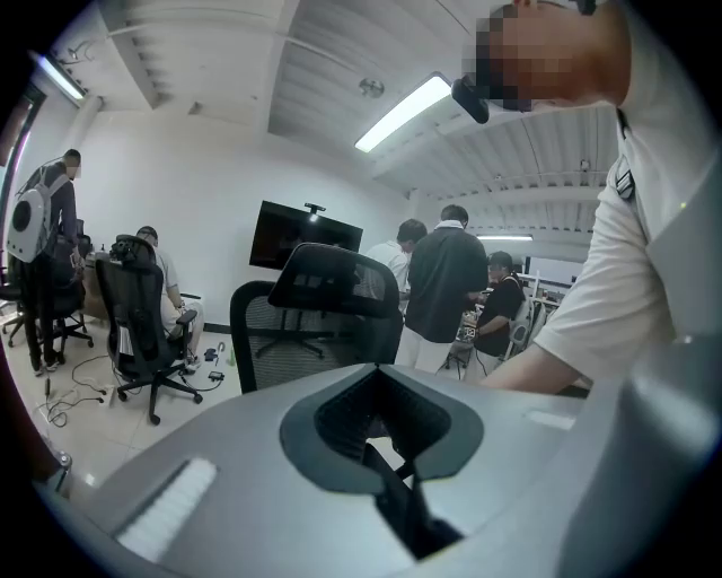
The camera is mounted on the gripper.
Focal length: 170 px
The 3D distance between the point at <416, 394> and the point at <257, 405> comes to three inches.
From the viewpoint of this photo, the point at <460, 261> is thirty-five inches away.
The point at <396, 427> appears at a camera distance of three inches.
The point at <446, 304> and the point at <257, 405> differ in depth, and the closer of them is the point at <257, 405>.
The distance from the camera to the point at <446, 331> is thirty-seven inches.
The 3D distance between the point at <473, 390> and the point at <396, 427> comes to two inches.
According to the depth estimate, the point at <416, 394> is three inches from the camera.
